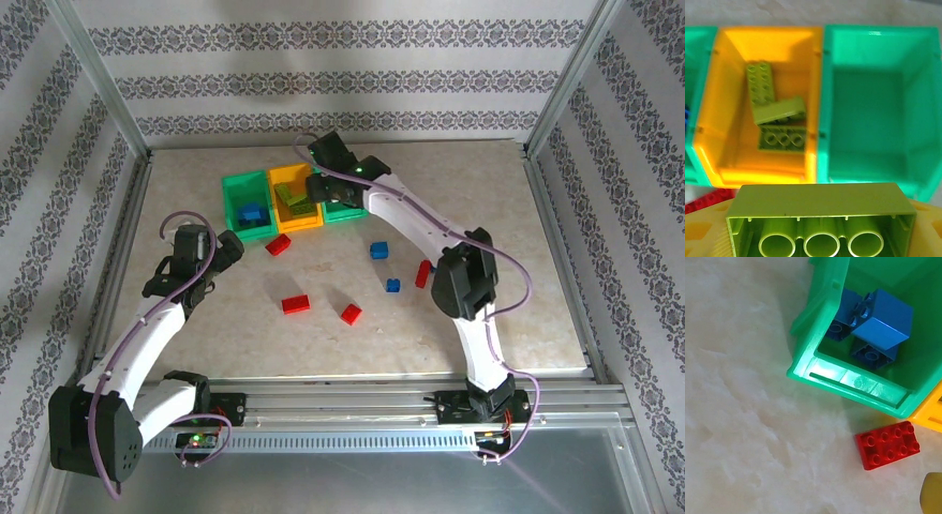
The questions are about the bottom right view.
the red brick at (887, 445) offset left or right = Right 9.5 centimeters.
fingertips to the red brick at (887, 445) along approach axis = 13.4 centimeters.
